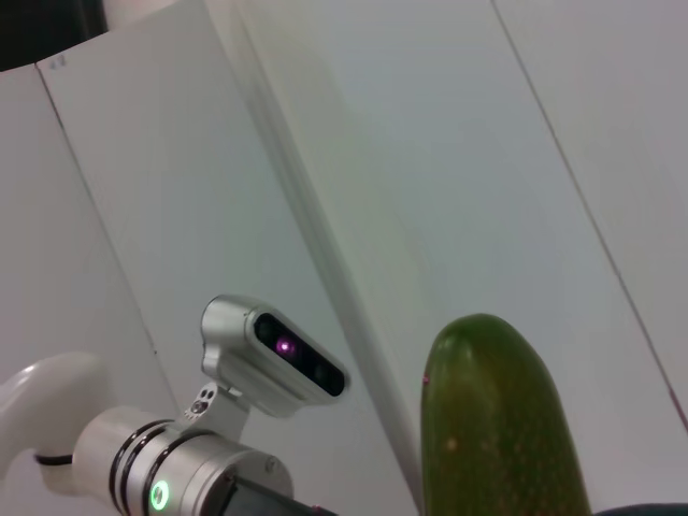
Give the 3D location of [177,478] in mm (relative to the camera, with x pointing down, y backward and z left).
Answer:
(106, -318, 84)

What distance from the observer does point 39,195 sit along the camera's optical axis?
132.2cm

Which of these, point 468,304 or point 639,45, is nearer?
point 639,45

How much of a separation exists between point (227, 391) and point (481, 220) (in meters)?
0.41

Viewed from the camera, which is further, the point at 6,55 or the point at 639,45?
the point at 6,55

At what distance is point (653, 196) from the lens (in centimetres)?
48.2

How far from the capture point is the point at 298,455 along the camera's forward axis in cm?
131.1

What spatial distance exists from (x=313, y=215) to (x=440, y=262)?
48.4 cm

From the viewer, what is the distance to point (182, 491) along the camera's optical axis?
311 mm

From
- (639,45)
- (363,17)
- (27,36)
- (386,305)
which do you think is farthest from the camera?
(27,36)

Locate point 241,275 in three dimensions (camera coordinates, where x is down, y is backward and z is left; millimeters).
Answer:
(31, -1303, 221)

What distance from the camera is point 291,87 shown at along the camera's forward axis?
110.4cm

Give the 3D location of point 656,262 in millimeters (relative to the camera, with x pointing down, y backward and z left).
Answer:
(2, -502, -233)

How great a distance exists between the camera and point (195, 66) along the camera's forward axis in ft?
4.30

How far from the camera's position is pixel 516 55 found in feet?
1.83

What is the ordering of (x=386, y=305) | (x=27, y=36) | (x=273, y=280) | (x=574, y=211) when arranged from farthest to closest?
(x=27, y=36) > (x=273, y=280) > (x=386, y=305) > (x=574, y=211)

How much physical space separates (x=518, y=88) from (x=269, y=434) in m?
0.95

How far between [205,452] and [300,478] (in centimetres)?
104.5

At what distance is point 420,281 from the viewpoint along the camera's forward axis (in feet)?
2.99

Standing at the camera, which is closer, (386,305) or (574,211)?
(574,211)

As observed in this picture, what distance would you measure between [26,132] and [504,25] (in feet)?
3.62

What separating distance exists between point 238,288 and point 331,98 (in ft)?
1.62

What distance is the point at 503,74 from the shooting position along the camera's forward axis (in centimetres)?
58.1
